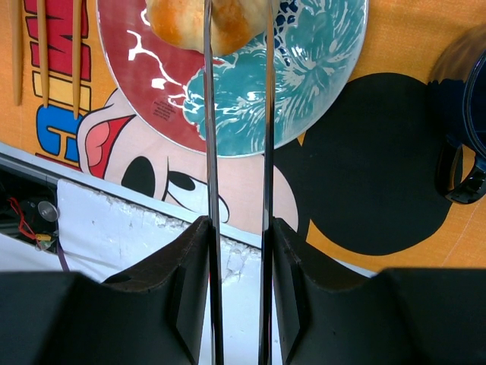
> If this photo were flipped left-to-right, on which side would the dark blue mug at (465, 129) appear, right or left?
left
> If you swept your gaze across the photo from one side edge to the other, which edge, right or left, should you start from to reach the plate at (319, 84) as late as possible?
left
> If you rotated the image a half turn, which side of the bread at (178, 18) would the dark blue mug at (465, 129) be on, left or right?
left
